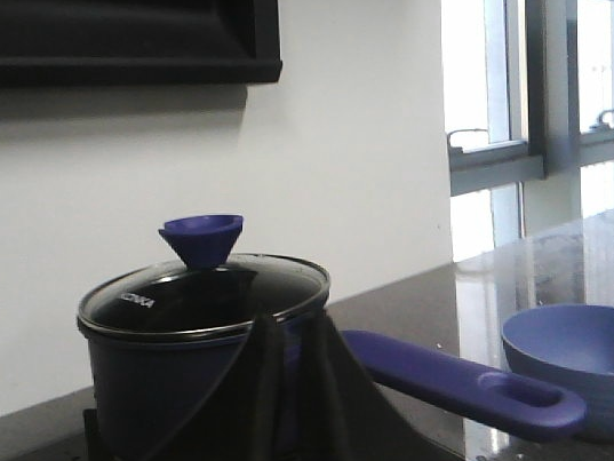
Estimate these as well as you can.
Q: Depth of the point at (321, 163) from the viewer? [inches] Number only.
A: 29.8
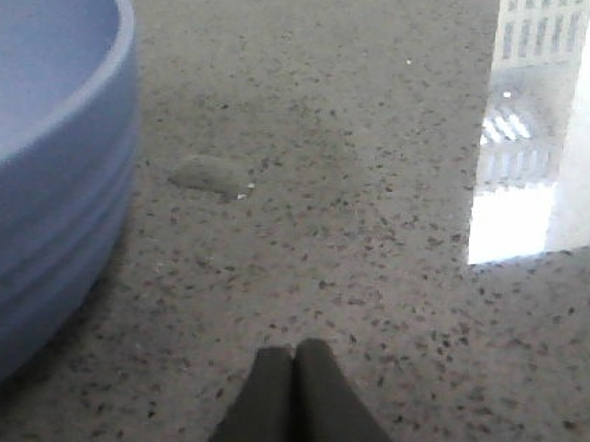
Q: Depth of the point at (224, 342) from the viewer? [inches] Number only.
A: 6.7
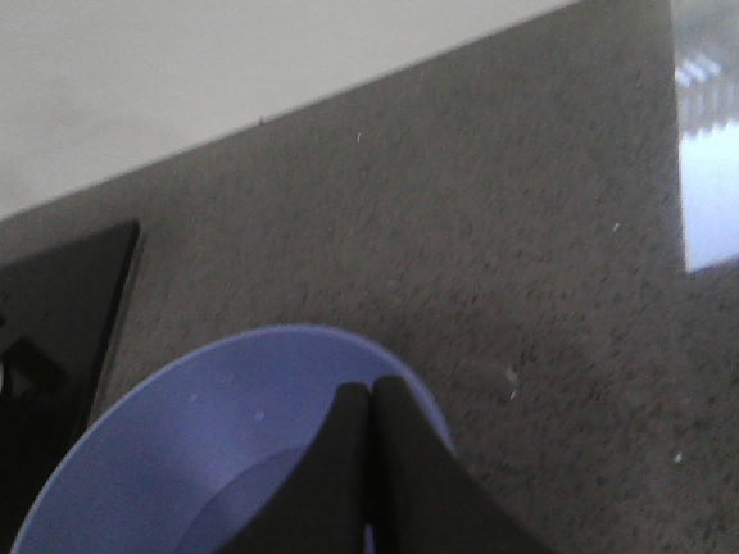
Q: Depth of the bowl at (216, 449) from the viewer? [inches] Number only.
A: 10.5
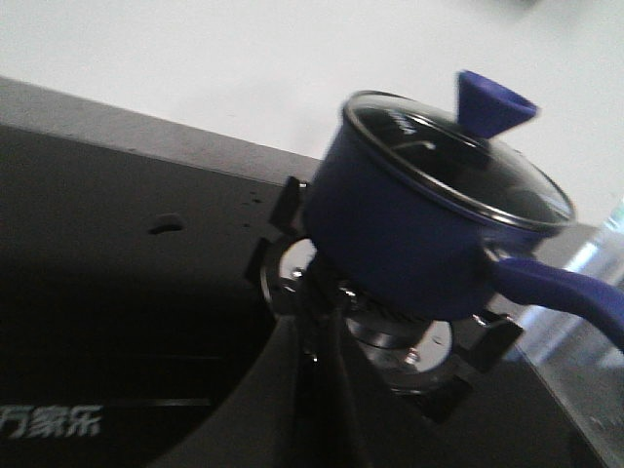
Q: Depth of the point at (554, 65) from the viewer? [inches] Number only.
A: 24.6
